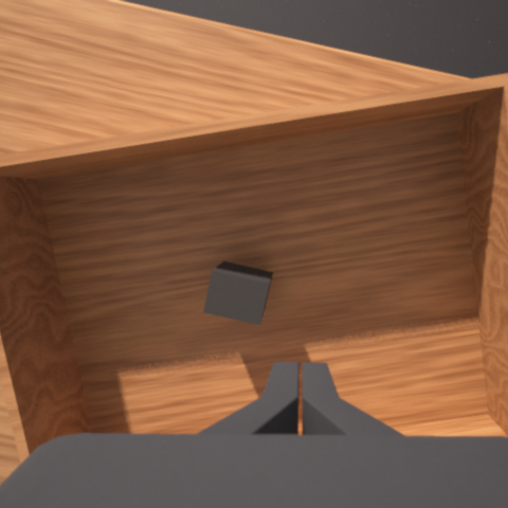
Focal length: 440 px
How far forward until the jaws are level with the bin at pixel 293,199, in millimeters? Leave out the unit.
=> 146
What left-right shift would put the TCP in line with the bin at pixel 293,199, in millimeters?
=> left 4
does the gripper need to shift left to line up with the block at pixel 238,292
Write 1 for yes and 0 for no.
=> 1
